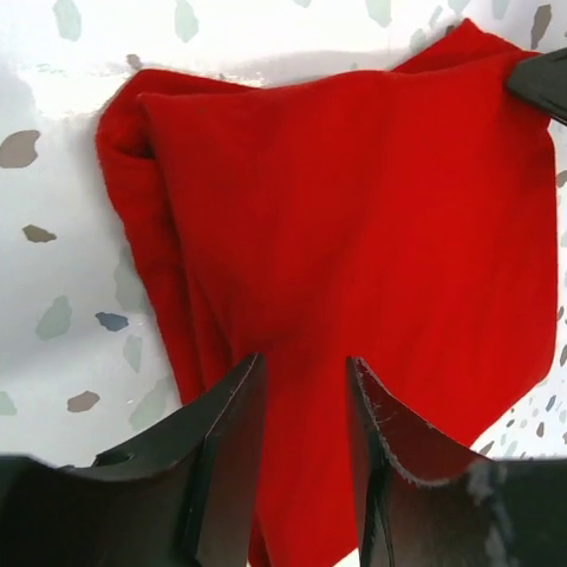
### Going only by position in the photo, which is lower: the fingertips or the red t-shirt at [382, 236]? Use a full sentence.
The fingertips are lower in the photo.

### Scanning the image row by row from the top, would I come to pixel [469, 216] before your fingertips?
Yes.

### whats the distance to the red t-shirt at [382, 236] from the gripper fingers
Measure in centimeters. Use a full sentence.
The Euclidean distance from the gripper fingertips to the red t-shirt at [382, 236] is 6.4 cm.

